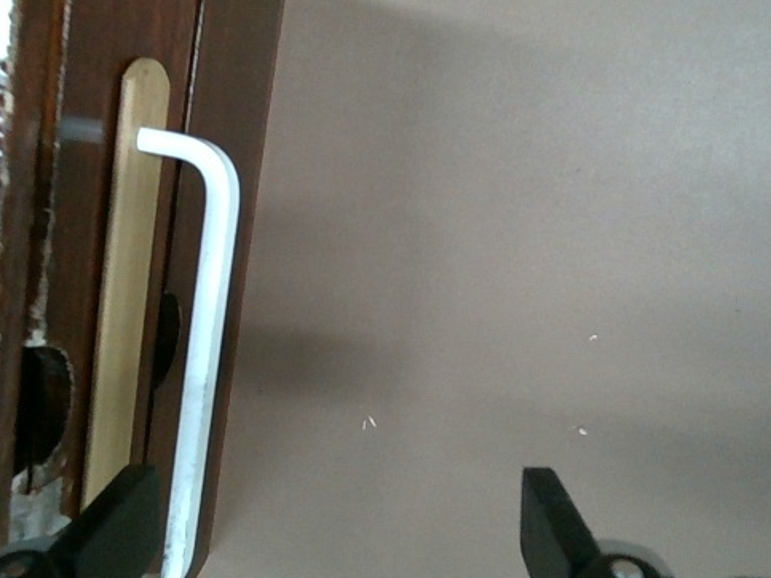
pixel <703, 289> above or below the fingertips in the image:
above
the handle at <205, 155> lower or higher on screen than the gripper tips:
higher
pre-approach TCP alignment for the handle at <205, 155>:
43 mm left / 93 mm up
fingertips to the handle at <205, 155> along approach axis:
32 mm
